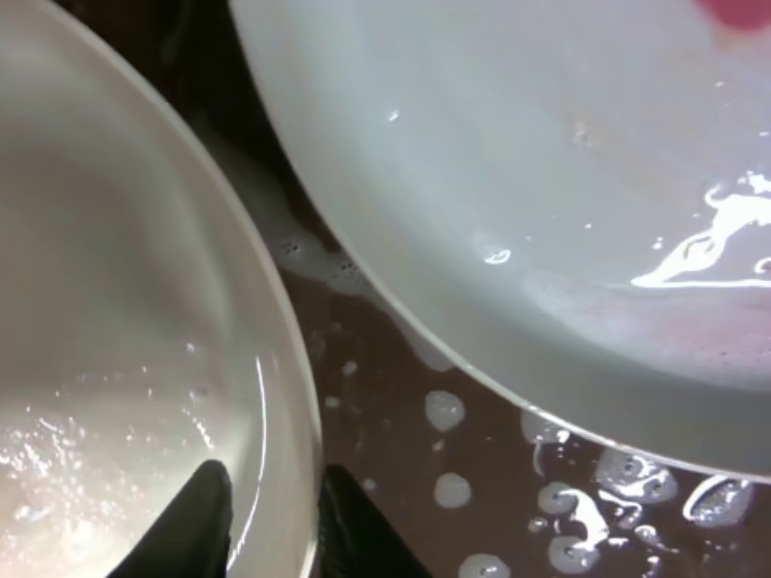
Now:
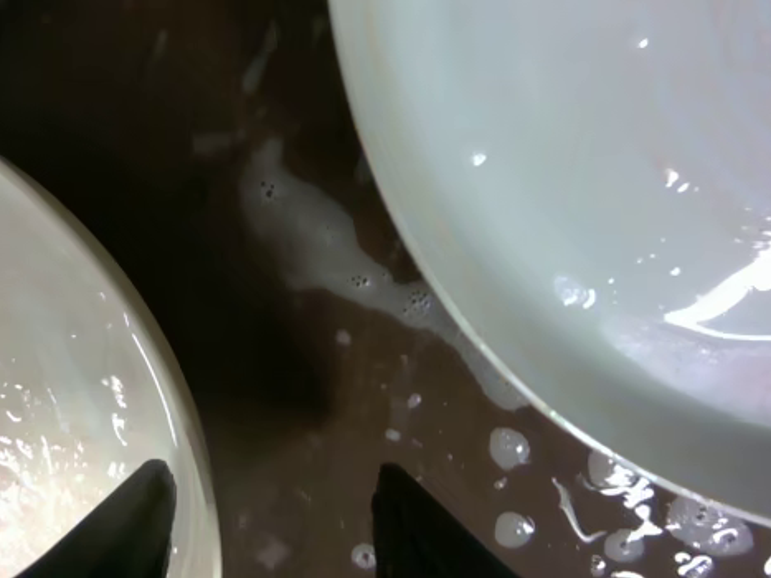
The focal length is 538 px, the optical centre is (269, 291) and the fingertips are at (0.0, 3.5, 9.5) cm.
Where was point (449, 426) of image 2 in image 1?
[384, 394]
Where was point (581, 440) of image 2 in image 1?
[511, 399]
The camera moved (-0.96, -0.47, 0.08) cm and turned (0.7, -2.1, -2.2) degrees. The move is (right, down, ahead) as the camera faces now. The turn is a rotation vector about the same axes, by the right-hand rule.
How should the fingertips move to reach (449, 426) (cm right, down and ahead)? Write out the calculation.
In image 1: (384, 394)
Lens distortion: small
With the camera's turn undone = (384, 394) rotated by (-0.7, 2.1, 2.2) degrees = (401, 407)
Disparity in x = 401 - 449 = -48 px
Pixels from centre = 401 - 269 = 132 px
Depth = (focal length * move right - pixels from centre * move ahead) / disparity = (538 * (-0.96) - 132 * 0.08) / (-48) = (-516.48 - 10.56) / (-48) = -527.04 / (-48) = 11.0 cm
Right of the camera = (x - centre x) * depth / focal length = (449 - 269) * 11.0 / 538 = 3.7 cm
Down from the camera = (y - centre y) * depth / focal length = (426 - 291) * 11.0 / 538 = 2.8 cm
From the fingertips = (right, down, depth) - fingertips = (3.7, 2.8, 11.0) - (0.0, 3.5, 9.5) = (3.7, -0.7, 1.5) cm
Would closing now pinch that exact spot? no
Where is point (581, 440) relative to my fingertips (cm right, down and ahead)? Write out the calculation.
In image 1: (511, 399)
Lens distortion: small
With the camera's turn undone = (511, 399) rotated by (-0.7, 2.1, 2.2) degrees = (531, 418)
Disparity in x = 531 - 581 = -50 px
Pixels from centre = 531 - 269 = 262 px
Depth = (focal length * move right - pixels from centre * move ahead) / disparity = (538 * (-0.96) - 262 * 0.08) / (-50) = (-516.48 - 20.96) / (-50) = -537.44 / (-50) = 10.7 cm
Right of the camera = (x - centre x) * depth / focal length = (581 - 269) * 10.7 / 538 = 6.2 cm
Down from the camera = (y - centre y) * depth / focal length = (440 - 291) * 10.7 / 538 = 3.0 cm
From the fingertips = (right, down, depth) - fingertips = (6.2, 3.0, 10.7) - (0.0, 3.5, 9.5) = (6.2, -0.5, 1.2) cm
Would closing now pinch that exact spot? no
